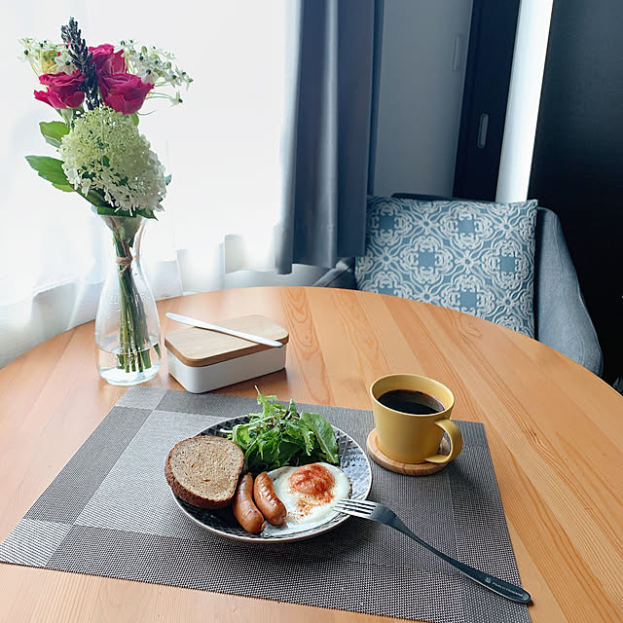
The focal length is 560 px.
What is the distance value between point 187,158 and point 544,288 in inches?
44.8

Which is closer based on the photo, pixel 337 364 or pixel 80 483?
pixel 80 483

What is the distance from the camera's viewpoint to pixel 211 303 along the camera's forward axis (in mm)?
1394

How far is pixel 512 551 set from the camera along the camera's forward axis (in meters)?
0.67

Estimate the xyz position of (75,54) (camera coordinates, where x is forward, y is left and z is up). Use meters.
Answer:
(0.80, 0.33, 0.36)

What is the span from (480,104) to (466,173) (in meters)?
0.27

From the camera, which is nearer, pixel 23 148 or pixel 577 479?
pixel 577 479

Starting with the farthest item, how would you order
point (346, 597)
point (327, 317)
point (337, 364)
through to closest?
point (327, 317)
point (337, 364)
point (346, 597)

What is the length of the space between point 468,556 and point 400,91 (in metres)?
1.90

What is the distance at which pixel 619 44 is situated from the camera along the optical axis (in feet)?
5.63

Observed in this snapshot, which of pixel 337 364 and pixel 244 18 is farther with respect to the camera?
pixel 244 18

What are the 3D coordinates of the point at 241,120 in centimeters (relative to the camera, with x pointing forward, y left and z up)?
(174, 21, 59)

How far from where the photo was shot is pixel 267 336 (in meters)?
1.06

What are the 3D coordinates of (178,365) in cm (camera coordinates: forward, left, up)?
(101, 24, -10)

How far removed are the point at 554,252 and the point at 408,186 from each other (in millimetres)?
812

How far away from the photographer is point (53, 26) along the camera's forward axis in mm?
1347

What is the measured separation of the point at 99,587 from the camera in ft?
1.99

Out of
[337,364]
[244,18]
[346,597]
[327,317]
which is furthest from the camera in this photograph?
[244,18]

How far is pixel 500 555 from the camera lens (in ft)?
2.17

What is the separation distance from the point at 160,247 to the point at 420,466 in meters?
1.12

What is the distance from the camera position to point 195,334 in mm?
1050

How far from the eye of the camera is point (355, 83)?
179 cm

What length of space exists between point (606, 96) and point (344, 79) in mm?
831
